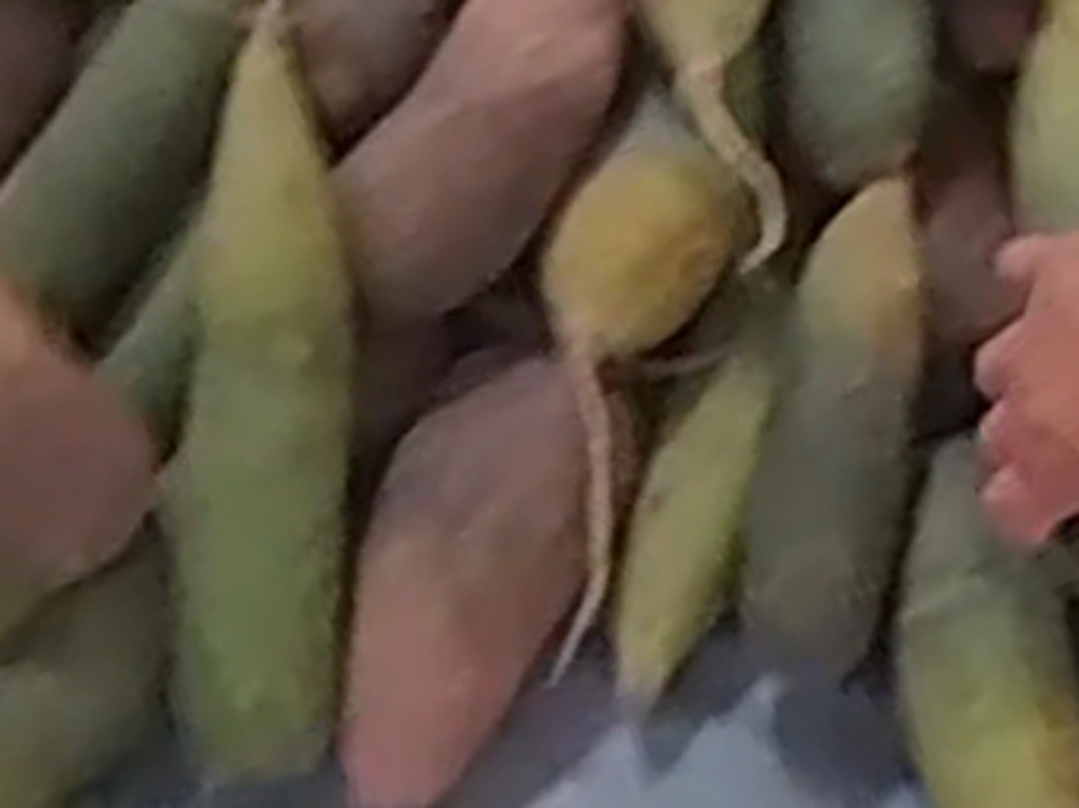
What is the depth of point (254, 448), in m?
0.724
